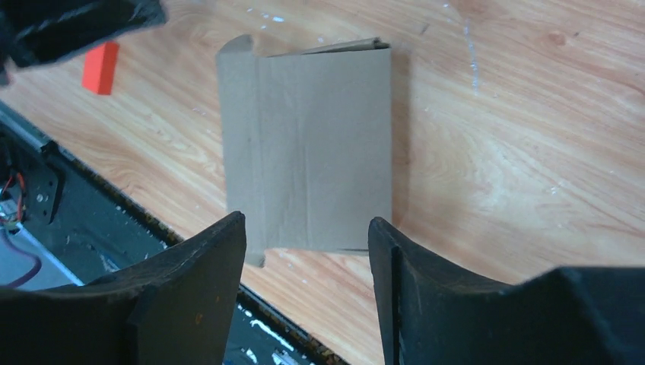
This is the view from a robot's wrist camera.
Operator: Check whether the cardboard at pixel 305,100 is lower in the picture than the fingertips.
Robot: No.
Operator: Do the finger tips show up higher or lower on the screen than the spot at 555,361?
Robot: Higher.
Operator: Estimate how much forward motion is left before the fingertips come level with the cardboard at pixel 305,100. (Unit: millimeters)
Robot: 85 millimeters forward.
